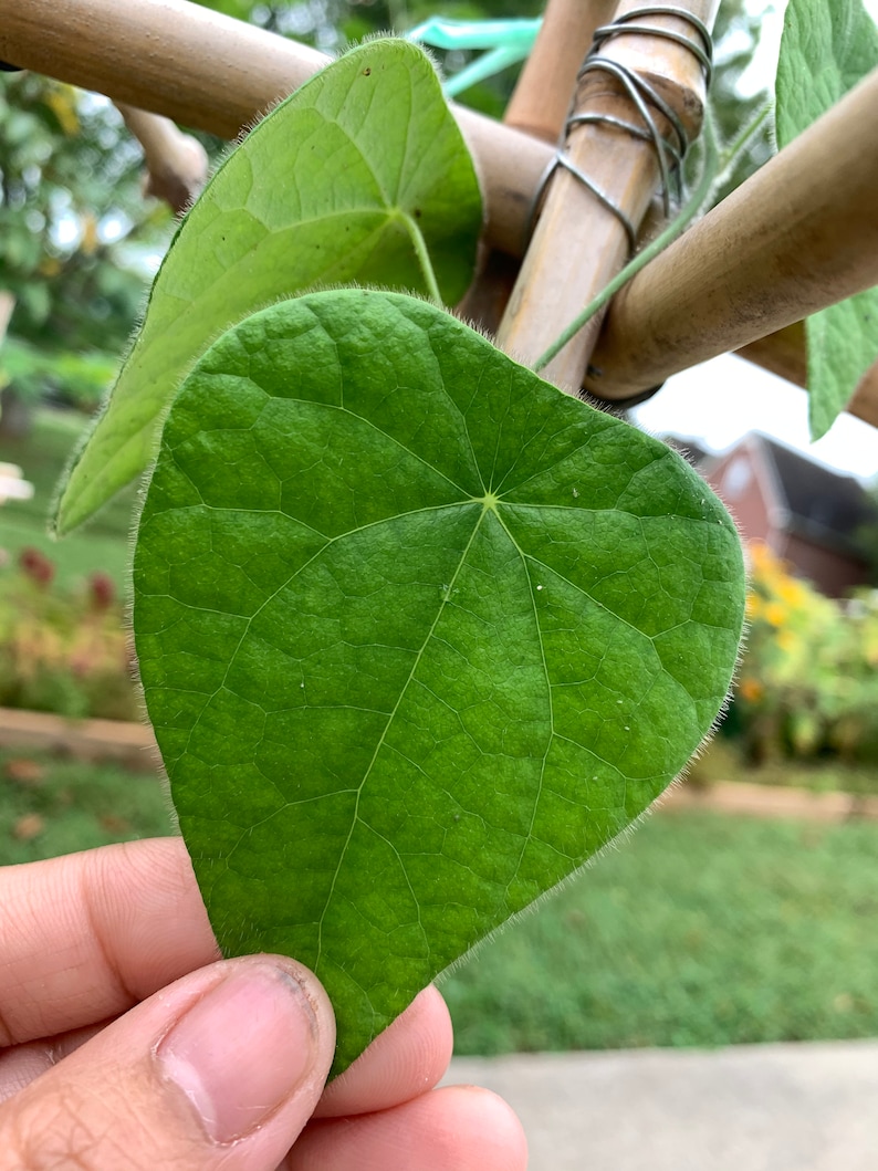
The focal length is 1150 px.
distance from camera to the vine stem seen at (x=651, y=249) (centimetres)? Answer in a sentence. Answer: The z-distance from the camera to the vine stem seen at (x=651, y=249) is 13.4 centimeters.
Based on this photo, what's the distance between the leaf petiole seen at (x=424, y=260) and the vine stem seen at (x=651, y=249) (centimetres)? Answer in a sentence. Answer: The vine stem seen at (x=651, y=249) lies at a distance from the leaf petiole seen at (x=424, y=260) of about 2.7 centimeters.
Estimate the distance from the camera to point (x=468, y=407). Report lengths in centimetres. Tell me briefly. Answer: Point (x=468, y=407) lies at roughly 11.9 centimeters from the camera.
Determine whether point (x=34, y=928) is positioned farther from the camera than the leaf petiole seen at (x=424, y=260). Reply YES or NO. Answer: YES
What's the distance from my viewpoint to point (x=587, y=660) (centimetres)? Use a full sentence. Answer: The distance from the camera to point (x=587, y=660) comes out to 11.9 centimeters.
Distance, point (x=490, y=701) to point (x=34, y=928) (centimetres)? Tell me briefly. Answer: The estimated distance from point (x=34, y=928) to point (x=490, y=701) is 12.4 centimeters.
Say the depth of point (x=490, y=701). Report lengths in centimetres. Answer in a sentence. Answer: The estimated depth of point (x=490, y=701) from the camera is 11.8 centimeters.
